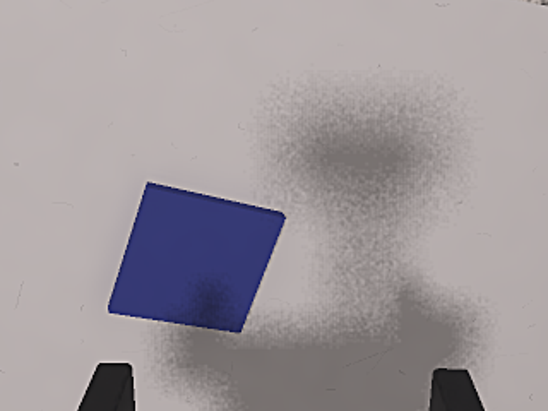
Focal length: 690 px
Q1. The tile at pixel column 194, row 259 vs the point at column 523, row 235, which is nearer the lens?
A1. The tile at pixel column 194, row 259.

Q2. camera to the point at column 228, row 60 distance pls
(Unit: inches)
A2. Approx. 9.1 in.

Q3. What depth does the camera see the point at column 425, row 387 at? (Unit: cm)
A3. Approx. 32.3 cm.

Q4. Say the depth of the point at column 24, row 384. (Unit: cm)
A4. Approx. 27.0 cm.

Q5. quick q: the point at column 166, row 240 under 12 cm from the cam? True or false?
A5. False.

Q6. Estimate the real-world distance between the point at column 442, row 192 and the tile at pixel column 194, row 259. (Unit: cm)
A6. Approx. 10.2 cm.

